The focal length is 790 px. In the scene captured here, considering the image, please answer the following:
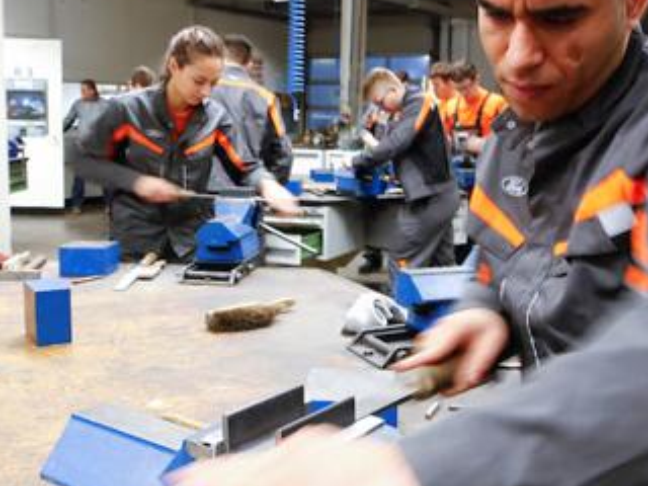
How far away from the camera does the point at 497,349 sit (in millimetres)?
851

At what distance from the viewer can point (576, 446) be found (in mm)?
466

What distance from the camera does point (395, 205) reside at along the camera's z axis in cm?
502

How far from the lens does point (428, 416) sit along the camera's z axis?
1323 mm

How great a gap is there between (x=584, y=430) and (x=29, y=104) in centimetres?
856

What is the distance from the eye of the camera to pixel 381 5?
12774 millimetres

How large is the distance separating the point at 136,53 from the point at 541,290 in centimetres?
1119

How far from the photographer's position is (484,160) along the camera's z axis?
100 centimetres

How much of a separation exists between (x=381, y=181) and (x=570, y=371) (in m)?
4.31

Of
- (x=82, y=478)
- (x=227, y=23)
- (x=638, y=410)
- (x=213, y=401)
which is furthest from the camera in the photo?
(x=227, y=23)

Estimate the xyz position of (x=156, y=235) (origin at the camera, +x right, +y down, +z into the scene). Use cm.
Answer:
(-59, -3, 273)

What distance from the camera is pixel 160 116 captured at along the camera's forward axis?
8.86 feet

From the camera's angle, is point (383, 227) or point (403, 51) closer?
point (383, 227)

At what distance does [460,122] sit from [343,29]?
2230mm

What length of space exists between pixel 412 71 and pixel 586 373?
13668 mm

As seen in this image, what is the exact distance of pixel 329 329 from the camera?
1847mm

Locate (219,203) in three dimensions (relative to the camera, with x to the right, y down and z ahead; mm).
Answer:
(-325, -123, 2430)

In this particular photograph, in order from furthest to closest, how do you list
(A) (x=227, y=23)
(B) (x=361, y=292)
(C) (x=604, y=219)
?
1. (A) (x=227, y=23)
2. (B) (x=361, y=292)
3. (C) (x=604, y=219)

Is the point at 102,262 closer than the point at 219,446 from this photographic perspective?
No

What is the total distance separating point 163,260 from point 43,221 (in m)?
6.14

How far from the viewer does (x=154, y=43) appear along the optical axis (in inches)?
451

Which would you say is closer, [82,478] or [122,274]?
[82,478]

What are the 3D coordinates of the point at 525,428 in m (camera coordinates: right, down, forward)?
(0.12, 0.11, 0.47)
